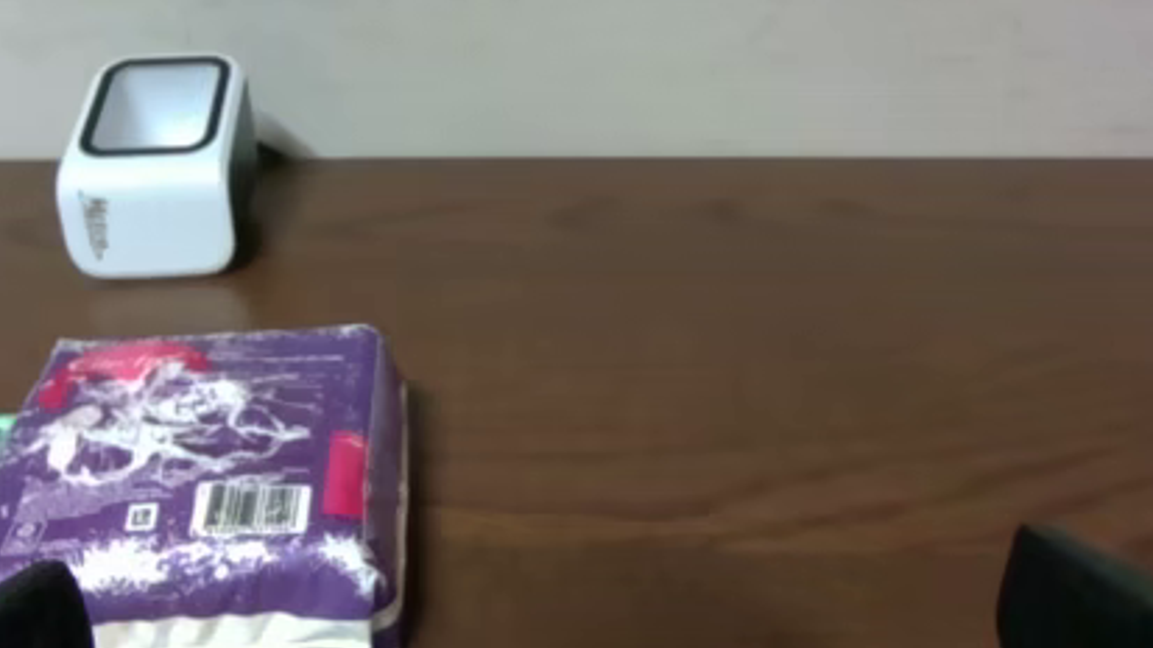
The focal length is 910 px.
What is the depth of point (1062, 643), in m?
0.085
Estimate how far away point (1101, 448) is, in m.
0.352
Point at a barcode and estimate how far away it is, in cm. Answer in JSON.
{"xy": [241, 509], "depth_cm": 25.4}
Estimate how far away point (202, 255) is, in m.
0.472
